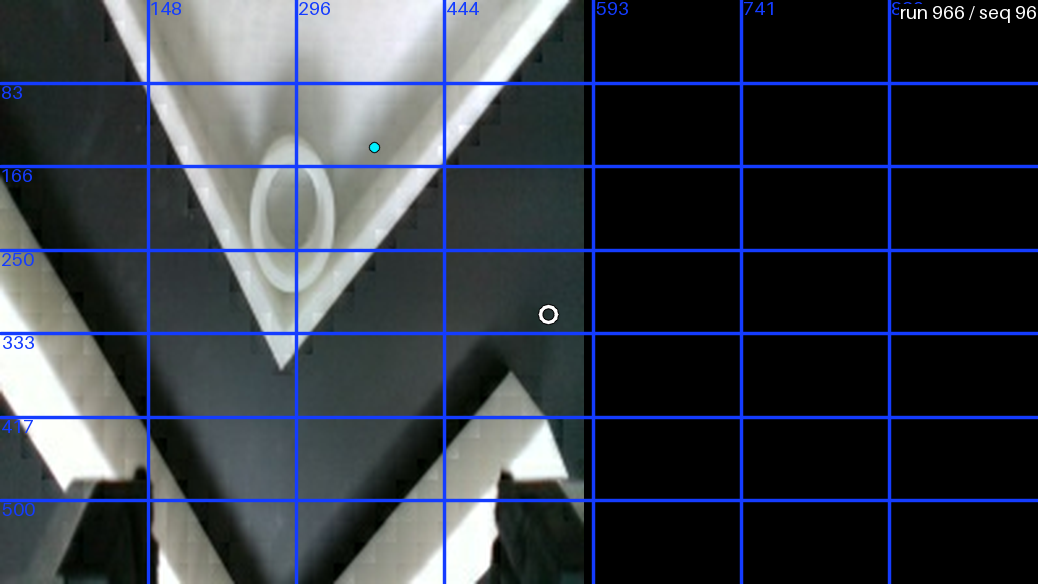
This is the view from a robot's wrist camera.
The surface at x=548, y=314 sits 19.6 cm from the camera.
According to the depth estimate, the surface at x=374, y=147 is 17.7 cm from the camera.
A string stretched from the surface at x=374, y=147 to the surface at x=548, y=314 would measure 9.8 cm.
